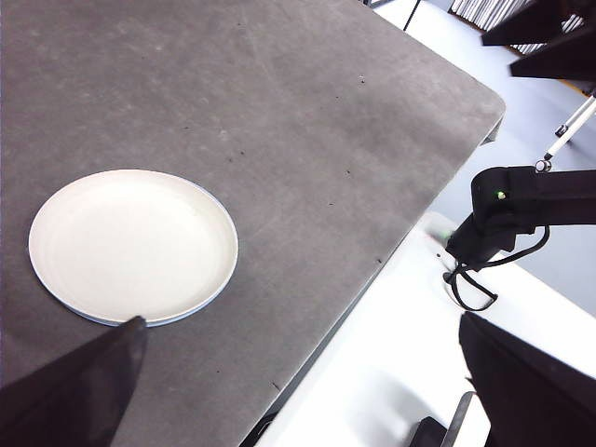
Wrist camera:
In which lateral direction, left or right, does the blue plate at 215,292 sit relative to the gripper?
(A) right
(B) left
B
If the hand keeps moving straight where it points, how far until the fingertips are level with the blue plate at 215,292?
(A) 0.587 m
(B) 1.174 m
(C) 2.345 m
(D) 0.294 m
D
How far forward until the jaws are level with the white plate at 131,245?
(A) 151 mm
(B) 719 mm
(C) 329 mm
C
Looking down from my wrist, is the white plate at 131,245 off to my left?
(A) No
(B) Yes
B
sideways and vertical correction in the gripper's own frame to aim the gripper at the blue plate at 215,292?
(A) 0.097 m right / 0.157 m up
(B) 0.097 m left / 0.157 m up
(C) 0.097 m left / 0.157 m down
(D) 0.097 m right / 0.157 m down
C
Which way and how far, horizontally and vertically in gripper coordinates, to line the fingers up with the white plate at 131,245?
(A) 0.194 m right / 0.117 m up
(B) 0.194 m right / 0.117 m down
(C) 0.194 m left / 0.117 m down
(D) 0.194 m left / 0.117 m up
C
